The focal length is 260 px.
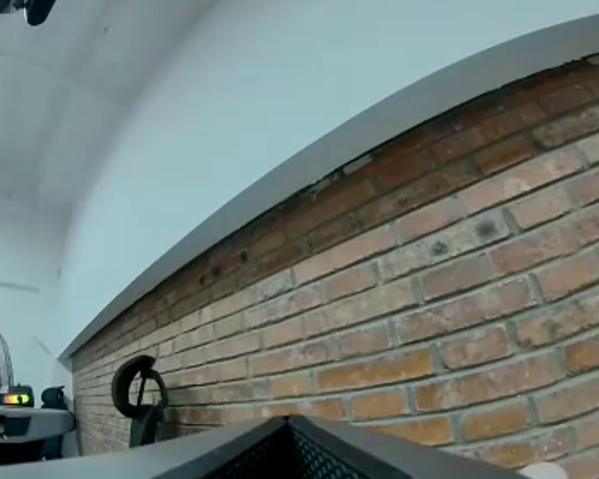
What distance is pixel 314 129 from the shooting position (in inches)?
18.58

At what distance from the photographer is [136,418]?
471 mm

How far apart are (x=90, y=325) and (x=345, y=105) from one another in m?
1.501

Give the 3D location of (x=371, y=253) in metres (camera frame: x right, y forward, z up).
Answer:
(0.138, 0.490, -0.024)

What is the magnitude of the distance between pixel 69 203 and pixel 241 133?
9.789 feet

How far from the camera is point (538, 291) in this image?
30.8 centimetres

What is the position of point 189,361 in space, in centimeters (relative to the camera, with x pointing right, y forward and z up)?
(-34.9, 71.3, -37.3)

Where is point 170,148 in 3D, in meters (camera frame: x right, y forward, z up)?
(-0.450, 0.868, 0.335)

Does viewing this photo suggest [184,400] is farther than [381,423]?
Yes

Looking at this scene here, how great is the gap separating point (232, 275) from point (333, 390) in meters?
0.413

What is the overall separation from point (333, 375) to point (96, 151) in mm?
2668

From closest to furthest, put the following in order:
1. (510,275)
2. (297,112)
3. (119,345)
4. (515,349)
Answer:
(515,349)
(510,275)
(297,112)
(119,345)

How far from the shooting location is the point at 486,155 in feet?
1.370

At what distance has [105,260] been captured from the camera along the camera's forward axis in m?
1.058

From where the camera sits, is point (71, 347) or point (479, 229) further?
point (71, 347)

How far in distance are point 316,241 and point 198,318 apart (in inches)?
18.05

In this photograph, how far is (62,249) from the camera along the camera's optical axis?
2.253m

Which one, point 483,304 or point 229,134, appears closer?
point 483,304

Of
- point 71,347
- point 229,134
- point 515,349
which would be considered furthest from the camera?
point 71,347

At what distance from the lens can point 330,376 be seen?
45.1 centimetres

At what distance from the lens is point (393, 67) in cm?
41.1

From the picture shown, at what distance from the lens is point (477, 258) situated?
37.8cm

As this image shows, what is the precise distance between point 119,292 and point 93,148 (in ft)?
6.224
